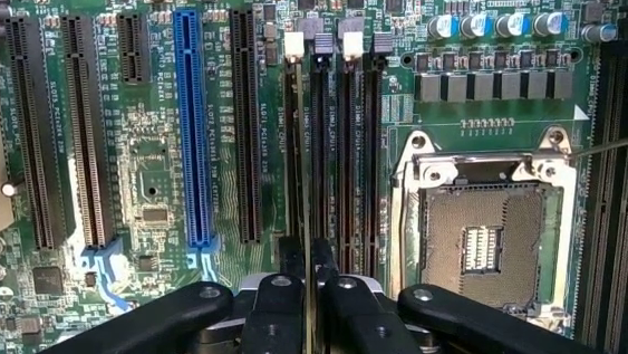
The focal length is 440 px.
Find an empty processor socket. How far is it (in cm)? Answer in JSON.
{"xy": [482, 244], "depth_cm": 18.3}
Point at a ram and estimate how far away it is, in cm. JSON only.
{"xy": [308, 193], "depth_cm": 17.8}
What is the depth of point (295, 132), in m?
0.173
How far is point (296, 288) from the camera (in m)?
0.110
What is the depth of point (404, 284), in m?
0.185
